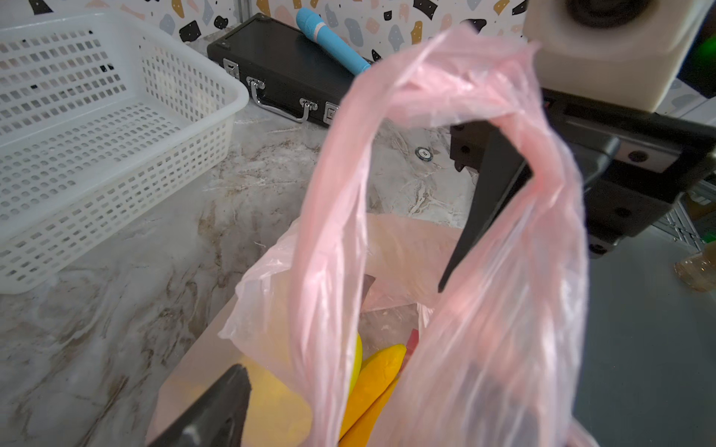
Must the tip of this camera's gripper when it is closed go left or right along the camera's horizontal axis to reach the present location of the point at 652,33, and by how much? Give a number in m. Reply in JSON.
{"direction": "right", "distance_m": 0.077}

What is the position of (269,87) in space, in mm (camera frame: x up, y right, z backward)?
(254, -157, -467)

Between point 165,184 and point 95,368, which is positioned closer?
point 95,368

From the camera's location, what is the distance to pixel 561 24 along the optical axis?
72mm

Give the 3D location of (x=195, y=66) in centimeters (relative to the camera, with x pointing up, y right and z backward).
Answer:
(21.7, -22.1, -34.9)

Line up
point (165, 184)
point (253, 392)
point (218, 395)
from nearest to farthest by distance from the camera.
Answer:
1. point (218, 395)
2. point (253, 392)
3. point (165, 184)

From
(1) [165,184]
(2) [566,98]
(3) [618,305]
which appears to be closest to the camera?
(2) [566,98]

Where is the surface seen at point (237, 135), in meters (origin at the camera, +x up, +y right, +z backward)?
(0.159, -0.203, -0.436)

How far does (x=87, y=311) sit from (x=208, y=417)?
0.976 feet

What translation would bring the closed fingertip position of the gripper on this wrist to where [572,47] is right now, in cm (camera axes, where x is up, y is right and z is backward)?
(10.3, 6.6, 2.0)

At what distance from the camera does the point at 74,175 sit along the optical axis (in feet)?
1.055

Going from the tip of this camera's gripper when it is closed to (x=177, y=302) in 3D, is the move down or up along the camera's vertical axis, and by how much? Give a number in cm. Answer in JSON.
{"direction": "down", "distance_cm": 2.2}

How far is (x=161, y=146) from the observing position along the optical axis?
25.5 centimetres

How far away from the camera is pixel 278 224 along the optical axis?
364 mm

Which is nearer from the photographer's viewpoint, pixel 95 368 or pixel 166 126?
pixel 95 368

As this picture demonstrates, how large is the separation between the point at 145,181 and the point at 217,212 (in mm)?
87

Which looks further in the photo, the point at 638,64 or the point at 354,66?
the point at 354,66

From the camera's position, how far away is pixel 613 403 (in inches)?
13.83

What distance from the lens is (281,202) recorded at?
0.386m

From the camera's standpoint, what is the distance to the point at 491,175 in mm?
115

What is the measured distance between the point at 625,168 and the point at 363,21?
2.150ft

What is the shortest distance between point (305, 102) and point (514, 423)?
50.5 cm

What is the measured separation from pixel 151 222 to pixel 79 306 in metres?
0.107

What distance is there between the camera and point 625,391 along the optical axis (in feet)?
1.201

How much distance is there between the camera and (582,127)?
10.5cm

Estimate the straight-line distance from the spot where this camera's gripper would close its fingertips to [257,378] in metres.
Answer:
0.170

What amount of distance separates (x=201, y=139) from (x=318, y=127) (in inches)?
9.46
